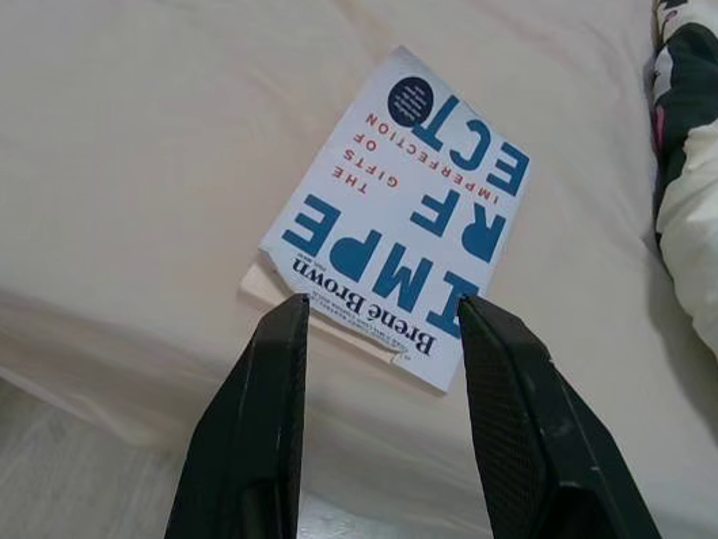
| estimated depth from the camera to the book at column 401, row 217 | 37 cm |
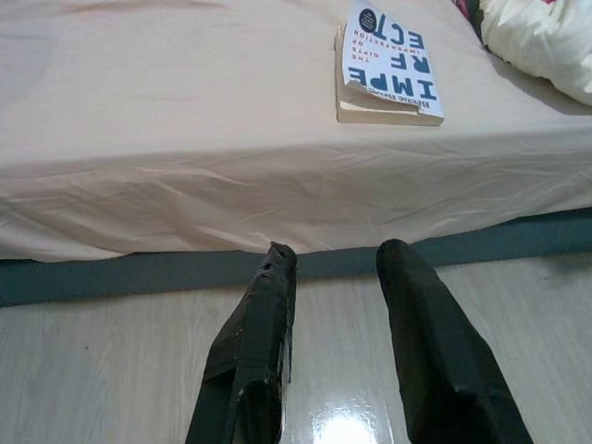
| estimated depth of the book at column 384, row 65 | 57 cm |
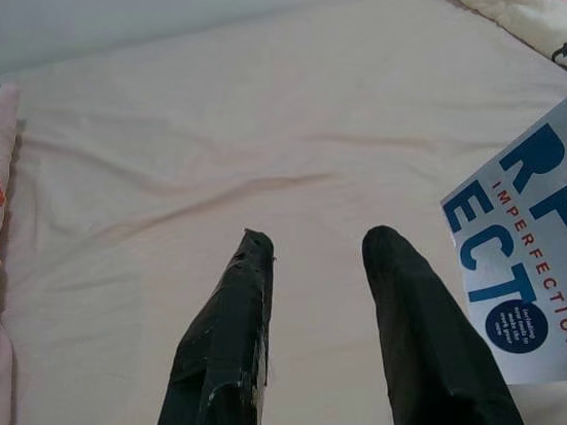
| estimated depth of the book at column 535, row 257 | 26 cm |
